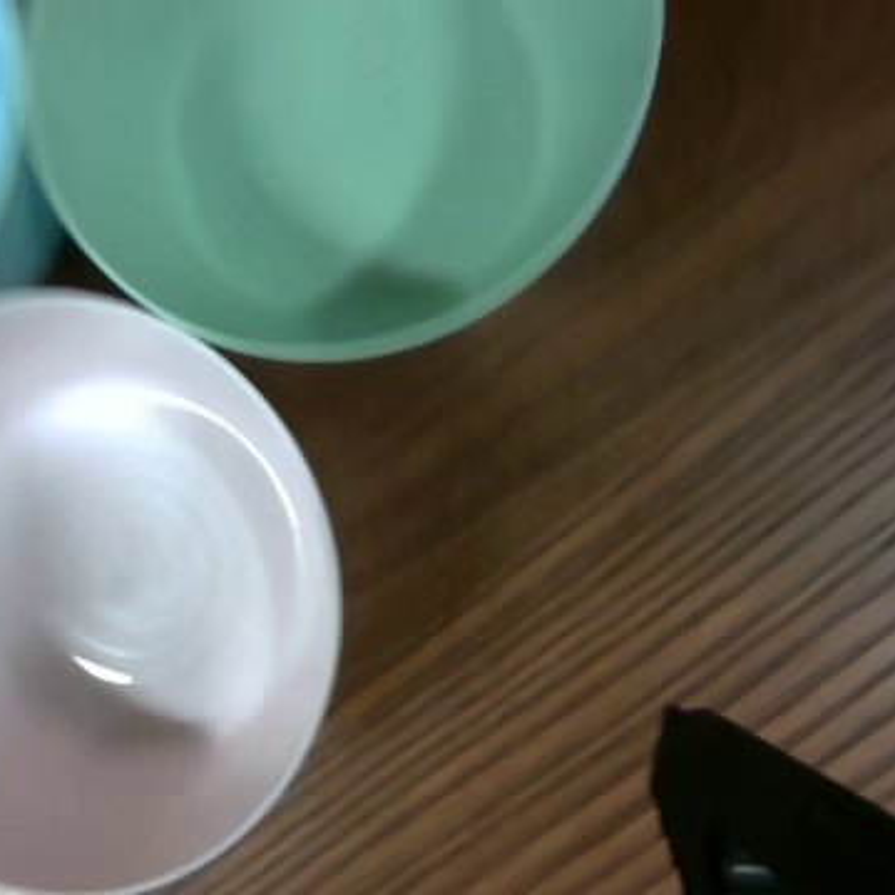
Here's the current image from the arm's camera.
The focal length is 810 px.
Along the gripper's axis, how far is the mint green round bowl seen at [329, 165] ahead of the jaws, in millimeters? 132 millimeters.
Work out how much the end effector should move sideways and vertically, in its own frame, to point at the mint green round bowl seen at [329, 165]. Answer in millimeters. 2 millimeters to the left, 52 millimeters up.
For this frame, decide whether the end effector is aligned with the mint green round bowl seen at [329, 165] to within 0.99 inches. No.
